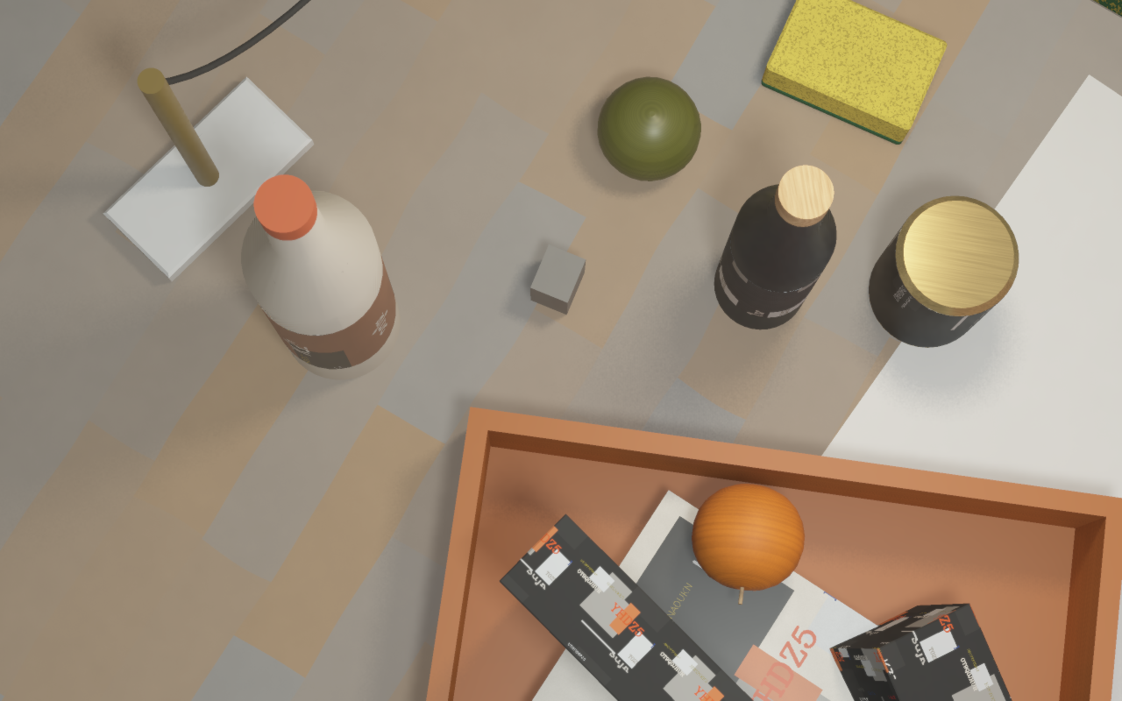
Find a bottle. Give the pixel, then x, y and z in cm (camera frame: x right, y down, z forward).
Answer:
(777,250), at (12.2, -5.7, 115.1)

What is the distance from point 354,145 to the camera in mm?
1333

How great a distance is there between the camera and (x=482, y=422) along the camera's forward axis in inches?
48.20

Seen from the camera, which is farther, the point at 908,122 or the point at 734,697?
the point at 908,122

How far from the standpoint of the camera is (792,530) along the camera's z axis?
119.5 centimetres

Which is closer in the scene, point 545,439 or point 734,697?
point 734,697

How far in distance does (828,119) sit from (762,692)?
1.246ft

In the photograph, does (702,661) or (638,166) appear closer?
(702,661)

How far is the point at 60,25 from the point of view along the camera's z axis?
4.417 ft

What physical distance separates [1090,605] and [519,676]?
0.352 meters

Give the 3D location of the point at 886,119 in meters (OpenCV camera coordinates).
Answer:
(0.209, -0.148, 1.303)

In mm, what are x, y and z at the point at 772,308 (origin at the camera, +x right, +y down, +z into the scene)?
(130, -26, 1245)

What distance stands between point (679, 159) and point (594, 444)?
0.644 ft

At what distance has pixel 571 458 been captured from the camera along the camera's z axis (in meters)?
1.293

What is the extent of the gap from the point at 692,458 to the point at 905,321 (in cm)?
16.3

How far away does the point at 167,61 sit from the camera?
4.405 feet

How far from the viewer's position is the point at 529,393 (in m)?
1.304

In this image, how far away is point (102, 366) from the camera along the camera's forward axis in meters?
1.305
